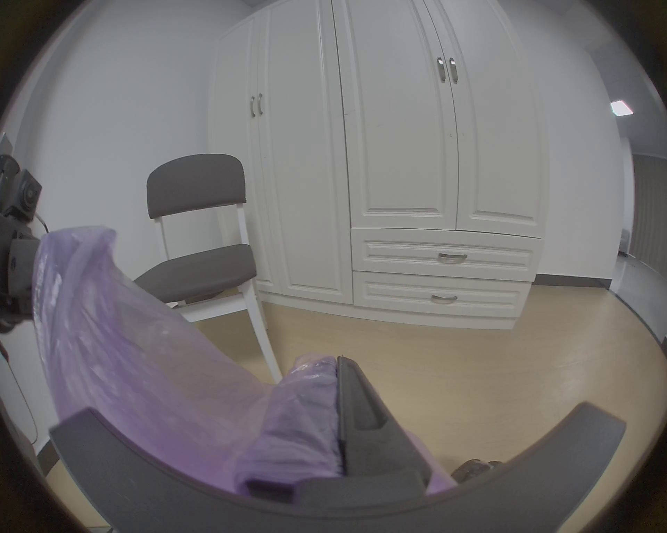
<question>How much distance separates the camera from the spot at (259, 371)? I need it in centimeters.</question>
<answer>58.9 centimeters.</answer>
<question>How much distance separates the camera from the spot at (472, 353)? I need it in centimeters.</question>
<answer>56.3 centimeters.</answer>
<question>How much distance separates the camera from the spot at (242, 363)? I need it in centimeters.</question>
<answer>62.6 centimeters.</answer>
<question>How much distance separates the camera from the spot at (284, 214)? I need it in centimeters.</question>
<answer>78.4 centimeters.</answer>
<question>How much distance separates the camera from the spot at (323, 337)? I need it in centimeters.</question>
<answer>76.3 centimeters.</answer>
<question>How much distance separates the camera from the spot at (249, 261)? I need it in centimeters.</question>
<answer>42.5 centimeters.</answer>
